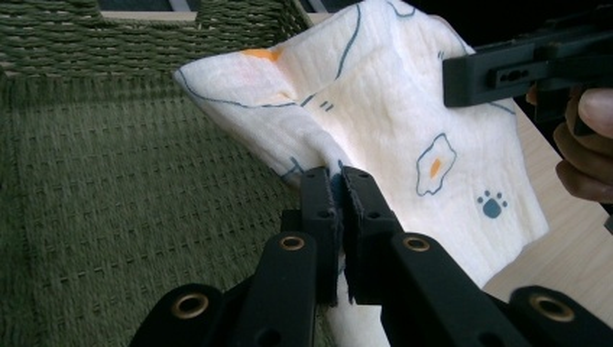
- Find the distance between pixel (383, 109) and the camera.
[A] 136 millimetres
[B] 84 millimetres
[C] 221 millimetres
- A
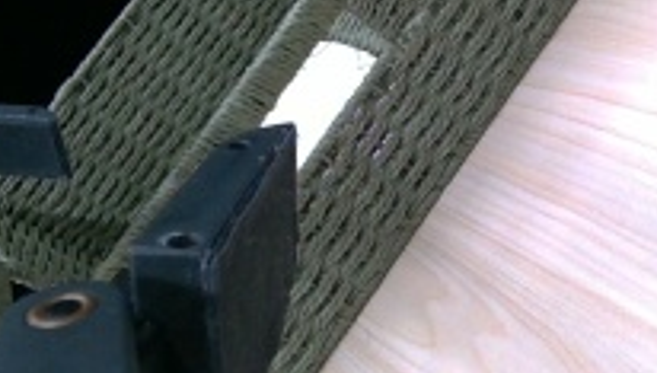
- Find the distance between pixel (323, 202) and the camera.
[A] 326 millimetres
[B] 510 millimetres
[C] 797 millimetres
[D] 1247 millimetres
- A
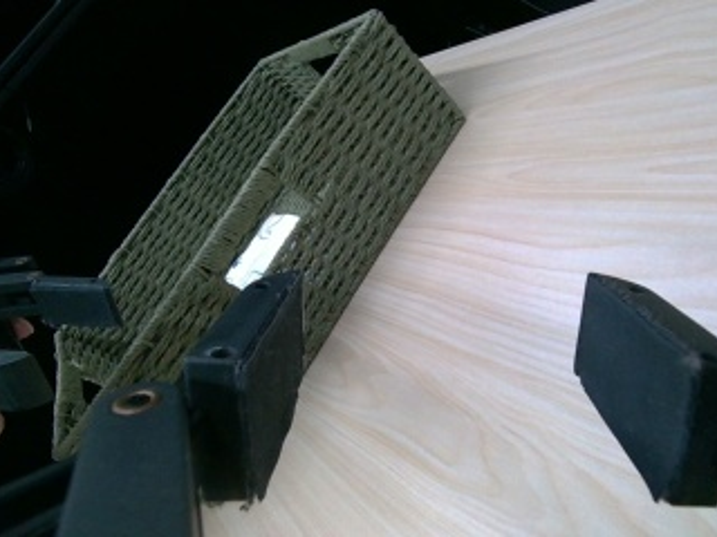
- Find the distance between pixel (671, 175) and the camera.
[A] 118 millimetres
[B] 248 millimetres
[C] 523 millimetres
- B
